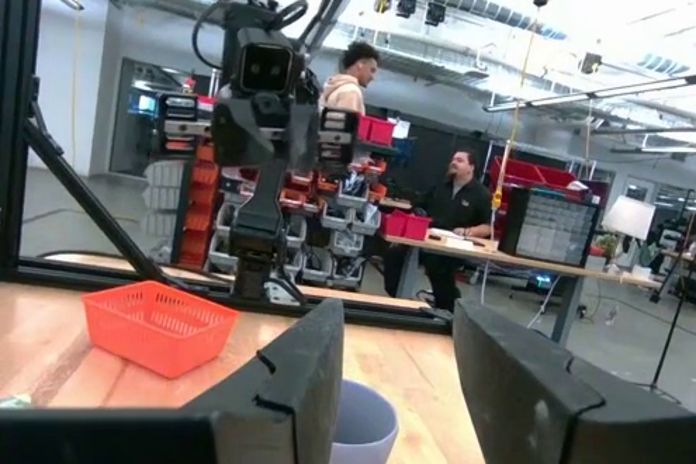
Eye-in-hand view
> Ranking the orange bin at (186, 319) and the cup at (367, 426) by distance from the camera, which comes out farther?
orange bin
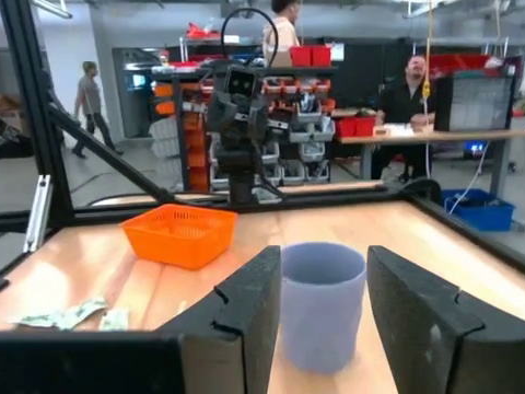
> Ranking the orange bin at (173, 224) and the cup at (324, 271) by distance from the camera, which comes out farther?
orange bin
